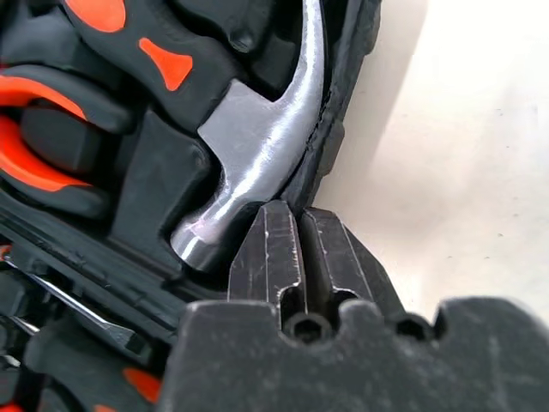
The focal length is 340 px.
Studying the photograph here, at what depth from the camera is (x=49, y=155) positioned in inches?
5.61

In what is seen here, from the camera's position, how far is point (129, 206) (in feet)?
0.435

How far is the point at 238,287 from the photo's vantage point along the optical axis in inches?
2.55

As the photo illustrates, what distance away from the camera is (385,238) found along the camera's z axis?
0.126 metres

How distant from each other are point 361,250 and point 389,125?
0.068 meters

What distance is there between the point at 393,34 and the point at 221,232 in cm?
9.4

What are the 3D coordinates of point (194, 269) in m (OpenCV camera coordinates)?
(-0.027, 0.023, 0.122)

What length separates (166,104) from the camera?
0.398ft

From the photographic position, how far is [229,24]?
112 mm

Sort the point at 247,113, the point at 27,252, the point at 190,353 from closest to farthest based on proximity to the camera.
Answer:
the point at 190,353
the point at 247,113
the point at 27,252

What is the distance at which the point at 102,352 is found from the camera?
0.150 m

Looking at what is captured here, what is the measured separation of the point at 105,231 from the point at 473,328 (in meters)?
0.133

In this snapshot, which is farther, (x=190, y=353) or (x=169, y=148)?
(x=169, y=148)

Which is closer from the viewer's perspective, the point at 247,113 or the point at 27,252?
the point at 247,113

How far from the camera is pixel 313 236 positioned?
0.077 meters

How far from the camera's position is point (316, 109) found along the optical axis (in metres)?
0.102

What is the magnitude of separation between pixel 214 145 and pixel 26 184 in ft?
0.286

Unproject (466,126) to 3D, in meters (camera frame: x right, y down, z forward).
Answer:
(0.068, -0.027, 0.117)

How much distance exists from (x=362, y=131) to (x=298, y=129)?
0.036 m

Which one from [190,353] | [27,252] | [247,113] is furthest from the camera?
[27,252]

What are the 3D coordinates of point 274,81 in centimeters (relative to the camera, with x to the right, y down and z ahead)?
(0.1, -4.2, 11.6)

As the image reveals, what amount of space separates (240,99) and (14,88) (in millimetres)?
100

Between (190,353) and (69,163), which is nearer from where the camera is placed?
(190,353)
